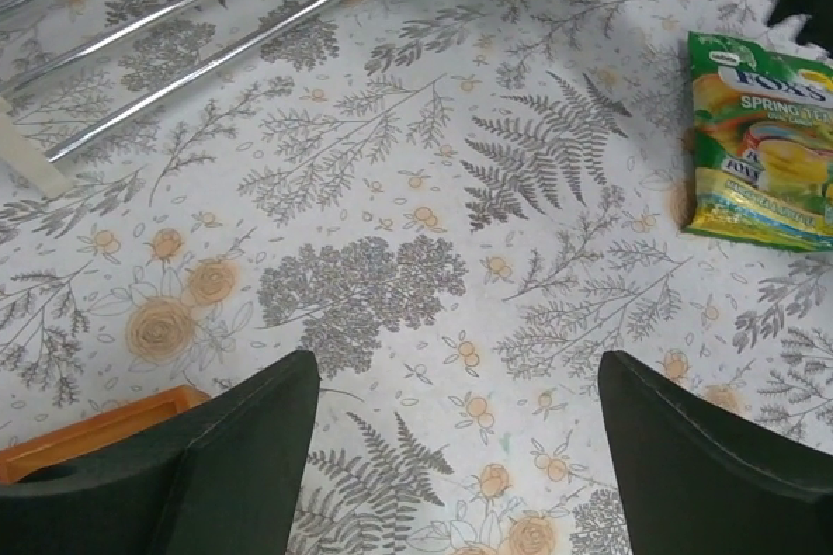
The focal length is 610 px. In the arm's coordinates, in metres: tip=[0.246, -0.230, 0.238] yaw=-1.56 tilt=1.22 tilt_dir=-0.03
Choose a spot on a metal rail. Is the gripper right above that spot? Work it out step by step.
Metal rail: at (172, 87)
Where the gripper would land: (420, 438)
Error right in the image ~ -0.170 m
Error up in the image ~ 0.216 m
Image right, in the arm's axes = (cos(yaw), sin(yaw)) = (cos(-1.56), sin(-1.56)) = (0.011, -1.000)
Image up, in the arm's axes = (-sin(yaw), cos(yaw)) = (1.000, 0.011)
Move = error right * image right + error up * image up = -0.170 * (0.011, -1.000) + 0.216 * (1.000, 0.011) = (0.214, 0.172) m
Target = tip + move = (0.246, -0.230) + (0.214, 0.172) = (0.460, -0.058) m
Length of the move = sqrt(0.214**2 + 0.172**2) = 0.275 m
Lined up (within 0.02 m)? 0.275 >= 0.02, so no
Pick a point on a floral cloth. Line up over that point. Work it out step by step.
Floral cloth: at (395, 203)
Where the gripper would land: (420, 438)
Error right in the image ~ -0.022 m
Error up in the image ~ 0.153 m
Image right, in the arm's axes = (cos(yaw), sin(yaw)) = (cos(-1.56), sin(-1.56)) = (0.011, -1.000)
Image up, in the arm's axes = (-sin(yaw), cos(yaw)) = (1.000, 0.011)
Move = error right * image right + error up * image up = -0.022 * (0.011, -1.000) + 0.153 * (1.000, 0.011) = (0.153, 0.024) m
Target = tip + move = (0.246, -0.230) + (0.153, 0.024) = (0.399, -0.206) m
Length of the move = sqrt(0.153**2 + 0.024**2) = 0.155 m
Lined up already (within 0.02 m)? 0.155 >= 0.02, so no
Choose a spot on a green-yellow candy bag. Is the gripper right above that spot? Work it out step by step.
Green-yellow candy bag: at (780, 183)
Where the gripper would land: (420, 438)
Error right in the image ~ 0.239 m
Error up in the image ~ 0.170 m
Image right, in the arm's axes = (cos(yaw), sin(yaw)) = (cos(-1.56), sin(-1.56)) = (0.011, -1.000)
Image up, in the arm's axes = (-sin(yaw), cos(yaw)) = (1.000, 0.011)
Move = error right * image right + error up * image up = 0.239 * (0.011, -1.000) + 0.170 * (1.000, 0.011) = (0.173, -0.237) m
Target = tip + move = (0.246, -0.230) + (0.173, -0.237) = (0.419, -0.467) m
Length of the move = sqrt(0.173**2 + (-0.237)**2) = 0.293 m
Lined up (within 0.02 m)? 0.293 >= 0.02, so no
